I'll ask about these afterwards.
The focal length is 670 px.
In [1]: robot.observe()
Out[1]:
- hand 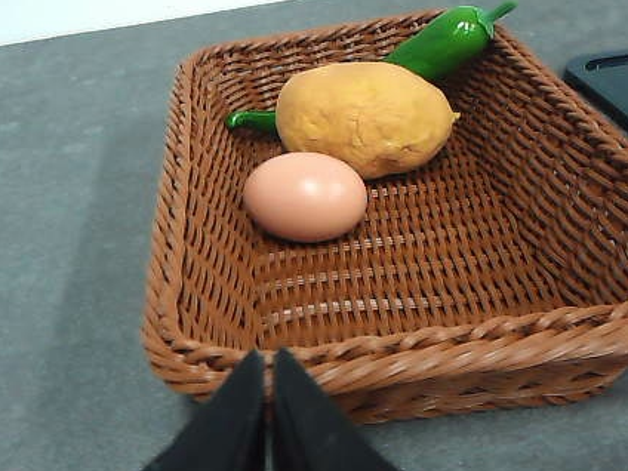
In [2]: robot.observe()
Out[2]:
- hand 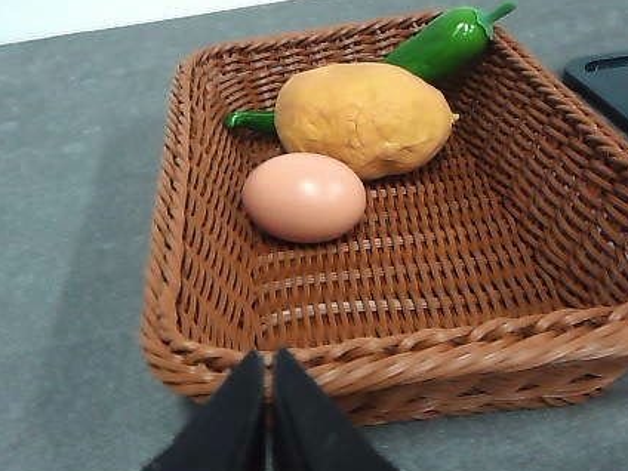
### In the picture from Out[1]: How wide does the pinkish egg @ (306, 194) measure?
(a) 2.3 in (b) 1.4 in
(a)

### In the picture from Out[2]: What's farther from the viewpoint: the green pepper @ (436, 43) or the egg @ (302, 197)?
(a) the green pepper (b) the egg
(a)

